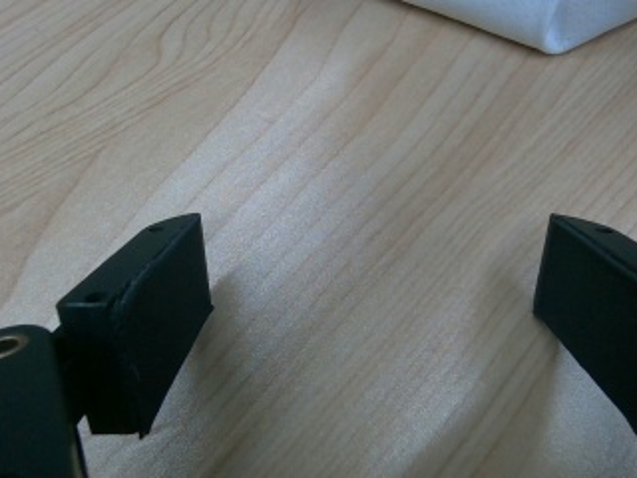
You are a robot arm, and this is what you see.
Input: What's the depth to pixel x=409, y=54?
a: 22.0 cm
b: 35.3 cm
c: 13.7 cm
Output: c
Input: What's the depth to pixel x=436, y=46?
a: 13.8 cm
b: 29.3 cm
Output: a
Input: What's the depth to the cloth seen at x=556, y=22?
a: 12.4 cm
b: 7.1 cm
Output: a
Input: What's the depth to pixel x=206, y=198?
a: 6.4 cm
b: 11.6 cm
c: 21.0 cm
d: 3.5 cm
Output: b
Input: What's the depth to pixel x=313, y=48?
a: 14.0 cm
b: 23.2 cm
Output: a
